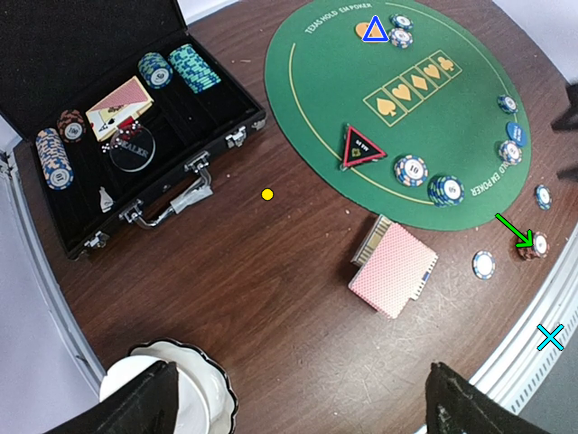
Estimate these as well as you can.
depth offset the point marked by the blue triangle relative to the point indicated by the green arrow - 8.7 cm
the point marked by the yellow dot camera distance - 36.5 cm
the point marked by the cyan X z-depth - 35.1 cm
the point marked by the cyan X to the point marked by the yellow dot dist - 49.8 cm
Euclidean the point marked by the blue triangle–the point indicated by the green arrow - 43.3 cm
